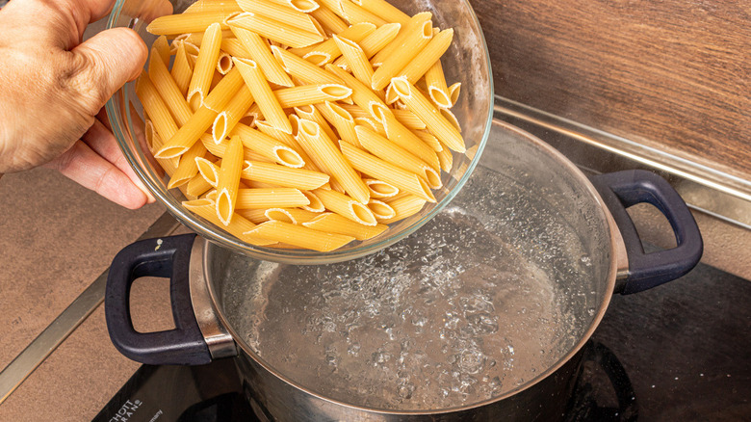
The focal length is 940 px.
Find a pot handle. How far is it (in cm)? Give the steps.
Pixel: (180, 299)
Endpoints: (144, 240), (165, 364)
Size in pixels = √((165 − 144)² + (364 − 240)²) = 126 px
Physical size ≈ 6.1 cm
Depth = focal length × physical size / size in pixels = 940 × 6.1 / 126 = 45.5 cm
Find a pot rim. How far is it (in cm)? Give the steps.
Pixel: (595, 322)
Endpoints: (260, 365), (624, 247)
Size in pixels = √((624 − 260)² + (365 − 247)²) = 383 px
Physical size ≈ 19.6 cm
Depth = focal length × physical size / size in pixels = 940 × 19.6 / 383 = 48.1 cm
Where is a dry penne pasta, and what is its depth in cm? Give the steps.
Pixel: (299, 236)
Endpoints: (247, 231), (352, 240)
Size in pixels = √((352 − 247)² + (240 − 231)²) = 105 px
Physical size ≈ 5.1 cm
Depth = focal length × physical size / size in pixels = 940 × 5.1 / 105 = 45.7 cm
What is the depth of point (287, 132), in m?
0.473
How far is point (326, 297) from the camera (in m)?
0.532
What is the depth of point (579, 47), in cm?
57.8
